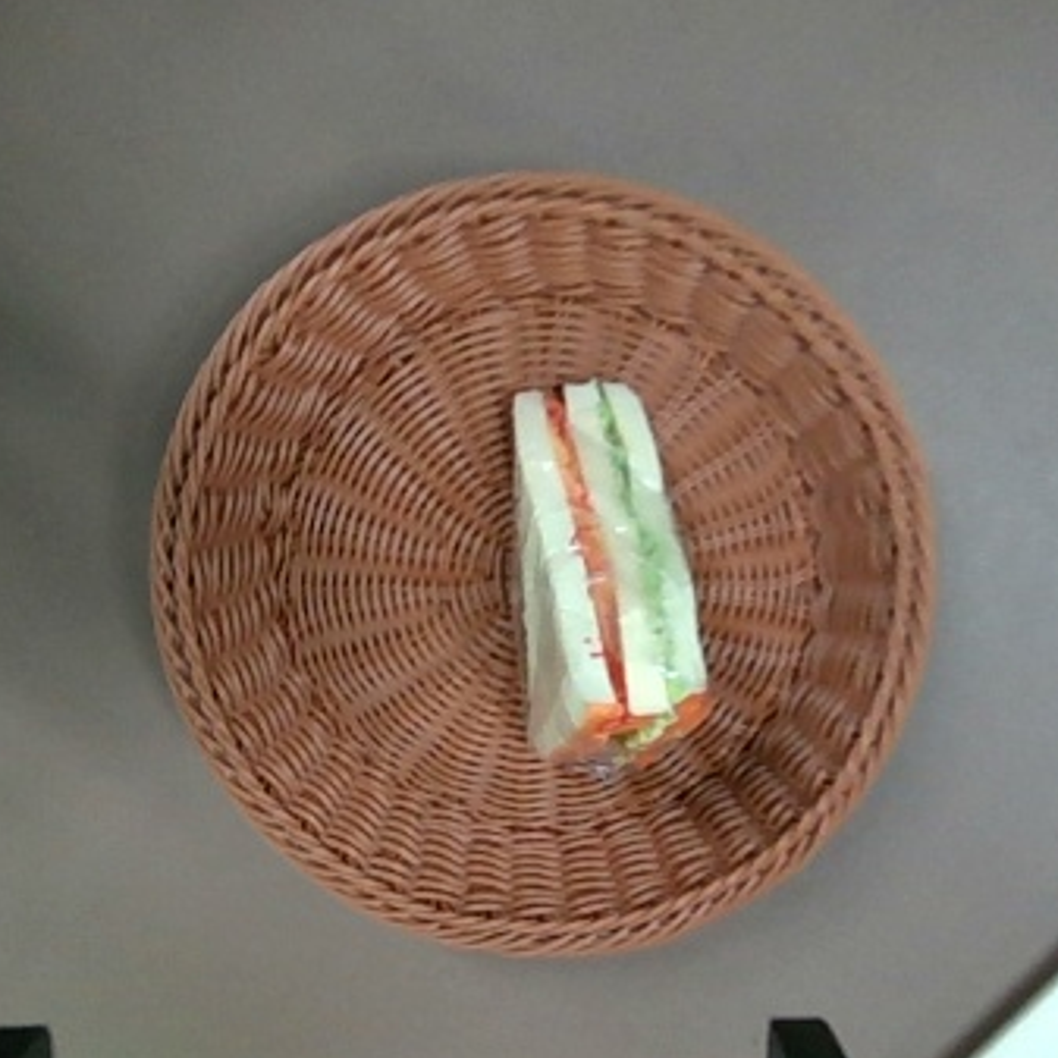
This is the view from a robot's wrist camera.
Tell me the width of the reddish-brown wicker basket in the real world.
1) 43.6 cm 2) 65.4 cm 3) 29.1 cm 4) 19.4 cm
Answer: 3
Depth estimate for the sandwich, please.
1) 68.7 cm 2) 24.6 cm 3) 41.2 cm 4) 14.8 cm
Answer: 3
What depth does the camera see the reddish-brown wicker basket at?
1) 11.1 cm 2) 49.2 cm 3) 23.4 cm
Answer: 2
